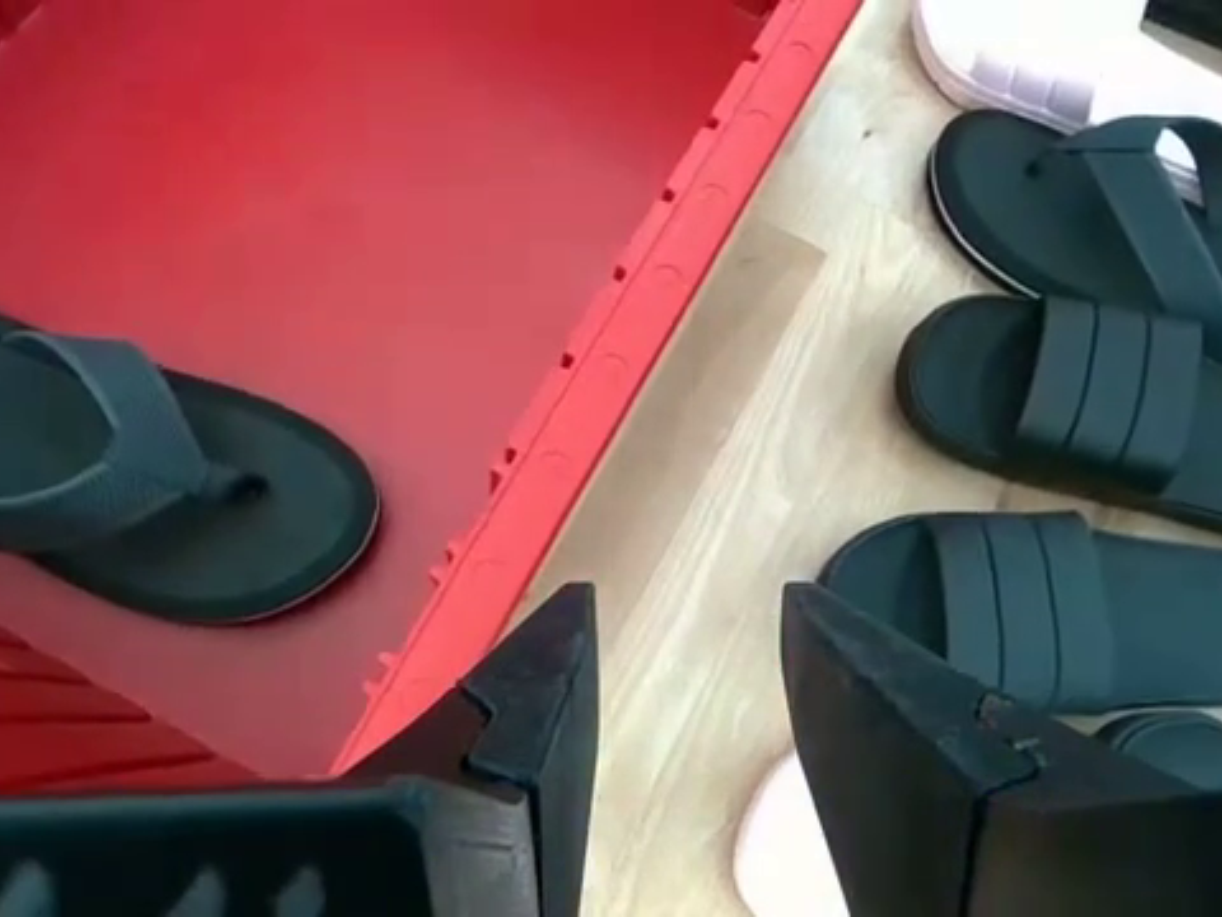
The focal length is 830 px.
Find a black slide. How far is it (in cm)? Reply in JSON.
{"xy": [1065, 390], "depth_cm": 39.3}
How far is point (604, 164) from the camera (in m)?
0.470
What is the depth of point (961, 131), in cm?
48.8
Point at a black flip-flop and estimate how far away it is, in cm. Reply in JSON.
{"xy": [110, 467], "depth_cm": 32.3}
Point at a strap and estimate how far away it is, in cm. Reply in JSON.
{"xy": [1106, 419], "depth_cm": 38.6}
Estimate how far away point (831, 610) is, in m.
0.094
